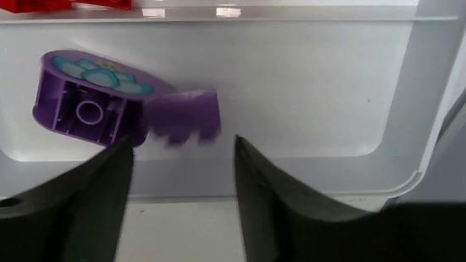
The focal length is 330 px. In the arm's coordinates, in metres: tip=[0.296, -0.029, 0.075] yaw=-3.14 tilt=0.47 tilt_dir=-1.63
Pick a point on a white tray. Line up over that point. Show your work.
White tray: pixel (330, 64)
Going straight down, the gripper lands at: (183, 120)
Error right in the picture: about 0.088 m
Error up in the picture: about 0.019 m
Picture right, in the arm's axes = (cos(yaw), sin(yaw)) = (cos(-3.14), sin(-3.14)) = (-1.000, -0.002)
Picture up, in the arm's axes = (-sin(yaw), cos(yaw)) = (0.002, -1.000)
Move = error right * picture right + error up * picture up = 0.088 * (-1.000, -0.002) + 0.019 * (0.002, -1.000) = (-0.088, -0.019) m
Goal = tip + move = (0.296, -0.029) + (-0.088, -0.019) = (0.208, -0.048) m
Length of the move = sqrt((-0.088)^2 + (-0.019)^2) = 0.090 m
Lined up already (within 0.02 m)? 0.090 >= 0.02, so no
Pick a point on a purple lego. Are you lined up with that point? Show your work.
Purple lego: pixel (100, 101)
Going straight down, the gripper lands at: (183, 120)
Error right in the picture: about -0.041 m
Error up in the picture: about 0.011 m
Picture right, in the arm's axes = (cos(yaw), sin(yaw)) = (cos(-3.14), sin(-3.14)) = (-1.000, -0.002)
Picture up, in the arm's axes = (-sin(yaw), cos(yaw)) = (0.002, -1.000)
Move = error right * picture right + error up * picture up = -0.041 * (-1.000, -0.002) + 0.011 * (0.002, -1.000) = (0.041, -0.011) m
Goal = tip + move = (0.296, -0.029) + (0.041, -0.011) = (0.337, -0.040) m
Length of the move = sqrt(0.041^2 + (-0.011)^2) = 0.042 m
Lined up (within 0.02 m)? 0.042 >= 0.02, so no
